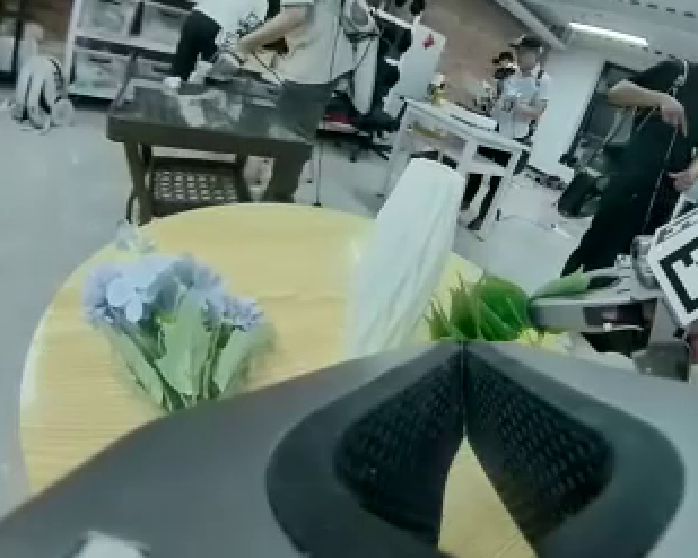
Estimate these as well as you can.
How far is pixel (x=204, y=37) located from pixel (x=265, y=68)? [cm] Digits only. 87
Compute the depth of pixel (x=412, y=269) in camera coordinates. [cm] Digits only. 27
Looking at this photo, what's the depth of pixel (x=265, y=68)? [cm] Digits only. 269
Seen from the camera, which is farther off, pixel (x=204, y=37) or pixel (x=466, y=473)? pixel (x=204, y=37)
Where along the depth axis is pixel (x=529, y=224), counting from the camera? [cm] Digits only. 303
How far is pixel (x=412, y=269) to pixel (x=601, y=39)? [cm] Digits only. 519
